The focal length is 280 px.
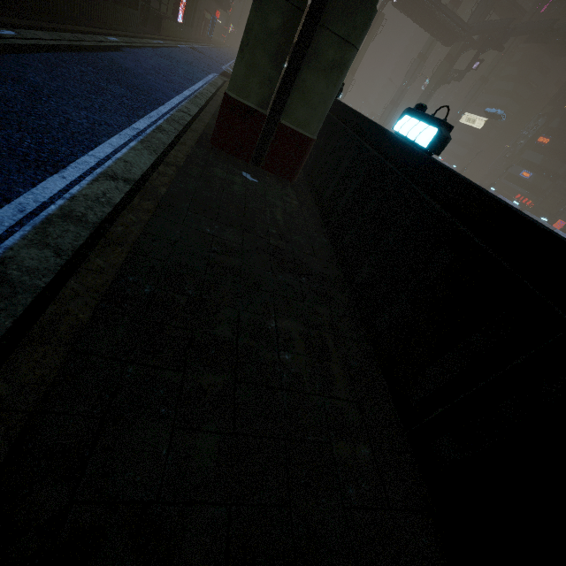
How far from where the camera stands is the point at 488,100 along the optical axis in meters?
69.4

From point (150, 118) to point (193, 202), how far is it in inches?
132

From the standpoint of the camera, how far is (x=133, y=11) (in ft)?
45.6

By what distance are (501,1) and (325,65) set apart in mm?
82786

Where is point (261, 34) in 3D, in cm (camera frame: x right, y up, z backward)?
(-41, 467, -532)

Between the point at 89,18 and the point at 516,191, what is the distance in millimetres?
72879

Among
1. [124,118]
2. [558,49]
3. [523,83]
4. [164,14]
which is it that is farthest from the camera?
[523,83]

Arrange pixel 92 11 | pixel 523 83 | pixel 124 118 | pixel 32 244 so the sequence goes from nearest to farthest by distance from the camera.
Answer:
1. pixel 32 244
2. pixel 124 118
3. pixel 92 11
4. pixel 523 83

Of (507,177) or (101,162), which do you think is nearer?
(101,162)

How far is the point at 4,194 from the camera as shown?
273cm

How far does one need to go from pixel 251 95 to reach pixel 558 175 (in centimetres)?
6798

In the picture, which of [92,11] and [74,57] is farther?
[92,11]

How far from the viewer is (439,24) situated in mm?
43875

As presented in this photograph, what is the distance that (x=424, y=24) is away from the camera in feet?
144

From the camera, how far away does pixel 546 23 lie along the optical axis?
44.3 metres

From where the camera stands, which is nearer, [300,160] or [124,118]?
[124,118]

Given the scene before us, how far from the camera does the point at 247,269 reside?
3570mm

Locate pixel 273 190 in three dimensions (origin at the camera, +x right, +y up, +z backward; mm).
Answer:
(-202, 2007, -6145)

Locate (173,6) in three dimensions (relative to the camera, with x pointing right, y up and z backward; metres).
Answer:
(-8.09, 20.48, -20.97)

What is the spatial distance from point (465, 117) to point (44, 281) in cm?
9725

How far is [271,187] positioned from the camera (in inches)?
246

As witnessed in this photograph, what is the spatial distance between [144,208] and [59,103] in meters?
3.06

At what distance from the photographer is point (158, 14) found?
18188 millimetres
